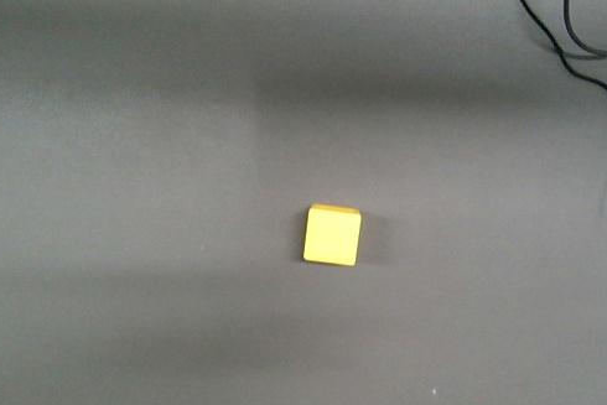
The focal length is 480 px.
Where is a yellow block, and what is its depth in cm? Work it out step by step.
Location: (332, 226)
Edge pixels: (329, 263), (336, 206)
Size in pixels = sqrt((336 - 329)^2 + (263 - 206)^2) = 57 px
Real size ≈ 5.5 cm
Depth = focal length * real size / size in pixels = 480 * 5.5 / 57 = 46.3 cm
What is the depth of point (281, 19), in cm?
47.3
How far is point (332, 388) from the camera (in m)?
0.547
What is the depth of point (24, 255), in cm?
51.4
